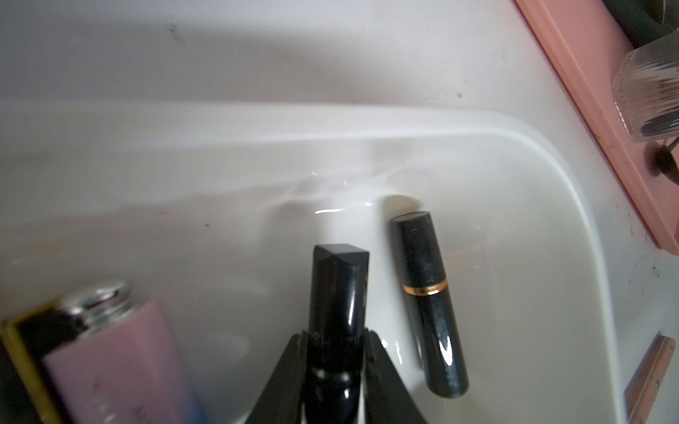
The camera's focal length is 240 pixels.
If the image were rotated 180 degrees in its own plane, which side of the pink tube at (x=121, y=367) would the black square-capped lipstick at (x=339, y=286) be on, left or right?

left

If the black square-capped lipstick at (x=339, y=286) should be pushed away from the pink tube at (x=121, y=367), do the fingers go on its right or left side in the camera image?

left

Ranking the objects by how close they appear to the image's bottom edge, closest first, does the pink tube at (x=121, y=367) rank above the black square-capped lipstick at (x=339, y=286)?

yes

